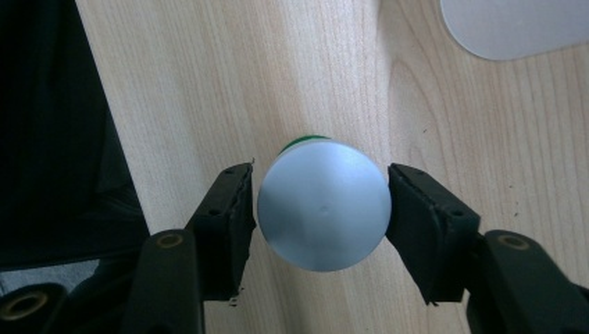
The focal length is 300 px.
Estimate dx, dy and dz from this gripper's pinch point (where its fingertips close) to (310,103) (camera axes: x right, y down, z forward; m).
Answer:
(-0.001, -0.035, 0.026)

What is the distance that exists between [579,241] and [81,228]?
35.7cm

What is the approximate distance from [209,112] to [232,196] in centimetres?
7.1

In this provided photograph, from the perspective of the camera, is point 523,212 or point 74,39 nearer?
point 523,212

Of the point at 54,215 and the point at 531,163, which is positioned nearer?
the point at 531,163

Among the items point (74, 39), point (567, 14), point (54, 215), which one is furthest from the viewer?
point (54, 215)

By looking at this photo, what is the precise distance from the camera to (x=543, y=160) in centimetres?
14.0

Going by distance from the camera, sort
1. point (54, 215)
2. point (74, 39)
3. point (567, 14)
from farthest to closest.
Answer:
1. point (54, 215)
2. point (74, 39)
3. point (567, 14)

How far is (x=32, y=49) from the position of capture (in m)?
0.181

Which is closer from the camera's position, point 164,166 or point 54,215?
point 164,166

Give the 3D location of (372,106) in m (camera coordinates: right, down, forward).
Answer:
(0.036, -0.027, 0.138)

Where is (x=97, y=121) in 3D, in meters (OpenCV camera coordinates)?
(-0.145, -0.033, 0.222)

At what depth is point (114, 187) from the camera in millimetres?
255

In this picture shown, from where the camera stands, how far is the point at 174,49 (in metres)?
0.135

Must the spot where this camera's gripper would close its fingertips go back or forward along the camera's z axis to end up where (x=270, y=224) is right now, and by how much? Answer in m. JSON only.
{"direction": "back", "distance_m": 0.028}

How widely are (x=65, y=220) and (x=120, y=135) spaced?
0.171 metres

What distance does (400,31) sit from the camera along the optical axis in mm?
133

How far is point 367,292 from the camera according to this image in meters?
0.152

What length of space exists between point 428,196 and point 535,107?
0.336 feet

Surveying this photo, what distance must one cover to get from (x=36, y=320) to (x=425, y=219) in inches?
3.13

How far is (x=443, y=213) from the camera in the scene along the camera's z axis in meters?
0.070

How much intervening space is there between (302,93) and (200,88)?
46 mm

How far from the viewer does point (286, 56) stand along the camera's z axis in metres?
0.135

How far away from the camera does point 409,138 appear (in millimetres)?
140

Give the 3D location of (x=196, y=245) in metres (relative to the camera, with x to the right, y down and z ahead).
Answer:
(-0.022, 0.018, 0.068)

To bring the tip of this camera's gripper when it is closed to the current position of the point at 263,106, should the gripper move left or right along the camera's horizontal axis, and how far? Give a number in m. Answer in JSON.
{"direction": "left", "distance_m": 0.023}

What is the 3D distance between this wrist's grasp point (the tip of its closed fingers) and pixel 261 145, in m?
0.041
